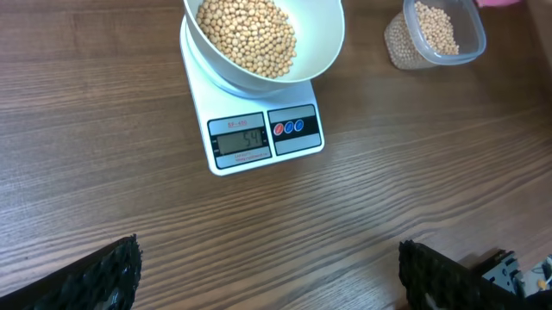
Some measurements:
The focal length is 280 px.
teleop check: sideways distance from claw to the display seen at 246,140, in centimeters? 3.5 cm to the left.
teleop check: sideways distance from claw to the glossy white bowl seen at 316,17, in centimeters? 4.6 cm to the right.
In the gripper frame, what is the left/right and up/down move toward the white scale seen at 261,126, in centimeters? It's 1.8 cm to the left and 4.1 cm down in the gripper's frame.
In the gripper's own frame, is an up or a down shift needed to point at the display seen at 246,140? In the gripper frame, pointing straight at the display seen at 246,140 requires the gripper to move down.
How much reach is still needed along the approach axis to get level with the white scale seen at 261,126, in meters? Around 0.239 m forward.
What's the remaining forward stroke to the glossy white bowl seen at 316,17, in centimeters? 28.8 cm from the fingertips.
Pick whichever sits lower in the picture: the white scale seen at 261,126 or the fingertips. In the picture, the fingertips appear lower than the white scale seen at 261,126.
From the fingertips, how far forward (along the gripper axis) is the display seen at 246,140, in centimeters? 22.3 cm more.
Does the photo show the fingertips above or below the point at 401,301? In the photo, the fingertips are above the point at 401,301.
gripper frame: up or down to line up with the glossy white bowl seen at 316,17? It's up.
